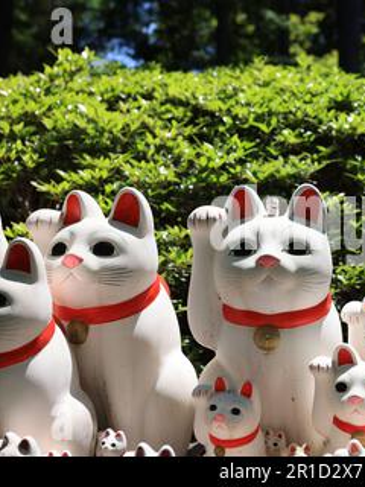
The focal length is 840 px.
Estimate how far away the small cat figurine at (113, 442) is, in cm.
266.8
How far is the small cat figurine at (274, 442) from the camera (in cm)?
287.7
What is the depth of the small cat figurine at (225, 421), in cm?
269.5
